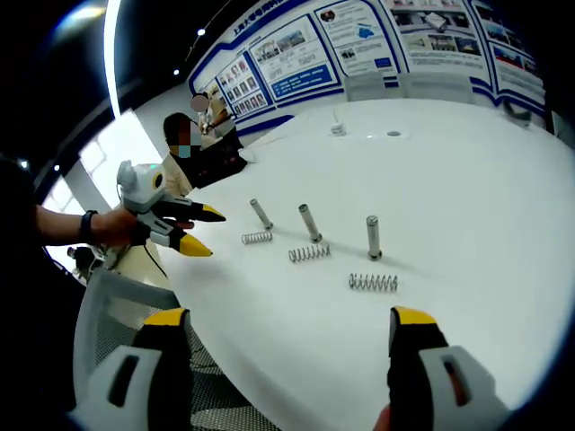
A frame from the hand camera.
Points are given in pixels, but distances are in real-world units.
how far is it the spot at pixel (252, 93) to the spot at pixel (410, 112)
It comes to 3000 mm.
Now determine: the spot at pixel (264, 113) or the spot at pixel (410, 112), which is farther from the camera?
Looks like the spot at pixel (264, 113).
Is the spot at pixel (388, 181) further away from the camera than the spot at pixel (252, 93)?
No.
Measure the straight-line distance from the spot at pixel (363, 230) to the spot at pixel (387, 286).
About 88 mm.
